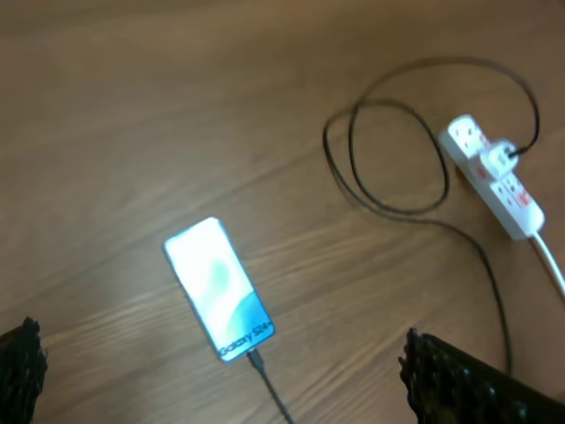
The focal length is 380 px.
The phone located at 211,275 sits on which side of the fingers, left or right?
left
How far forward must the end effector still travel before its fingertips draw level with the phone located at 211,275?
around 311 mm
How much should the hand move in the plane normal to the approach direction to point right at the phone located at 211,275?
19 mm left / 198 mm down
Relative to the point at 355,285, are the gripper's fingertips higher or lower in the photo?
lower
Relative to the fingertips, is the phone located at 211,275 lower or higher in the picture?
higher
